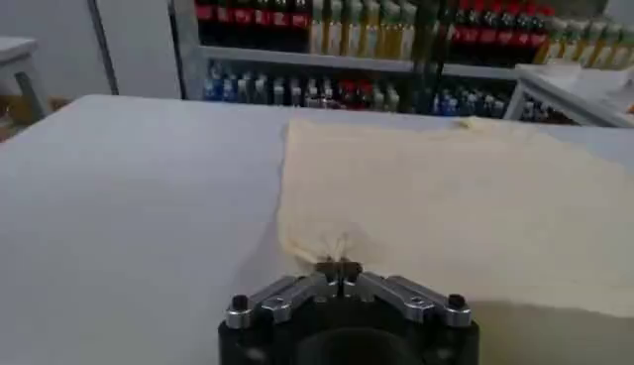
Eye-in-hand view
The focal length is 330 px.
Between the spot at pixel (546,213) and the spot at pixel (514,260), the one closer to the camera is the spot at pixel (514,260).
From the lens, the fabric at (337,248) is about 33.8 cm away.
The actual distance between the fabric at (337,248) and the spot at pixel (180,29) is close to 118.9 cm.
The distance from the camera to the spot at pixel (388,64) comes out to 132.2 cm.
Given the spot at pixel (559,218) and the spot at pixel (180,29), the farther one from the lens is the spot at pixel (180,29).
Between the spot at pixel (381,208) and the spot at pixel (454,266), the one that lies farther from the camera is the spot at pixel (381,208).
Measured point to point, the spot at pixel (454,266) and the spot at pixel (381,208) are 10.7 cm apart.
